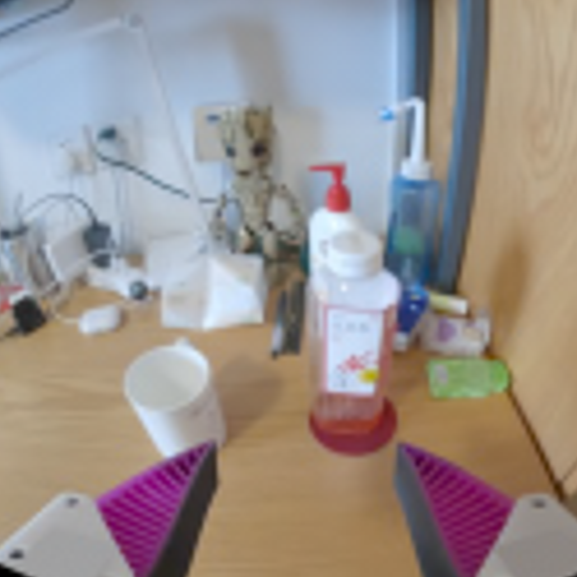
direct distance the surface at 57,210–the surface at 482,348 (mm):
688
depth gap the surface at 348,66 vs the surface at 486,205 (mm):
119
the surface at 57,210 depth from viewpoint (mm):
617
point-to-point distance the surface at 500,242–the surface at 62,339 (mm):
565
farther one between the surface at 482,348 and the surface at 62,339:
surface at 62,339
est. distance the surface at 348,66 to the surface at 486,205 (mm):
297
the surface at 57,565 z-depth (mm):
63
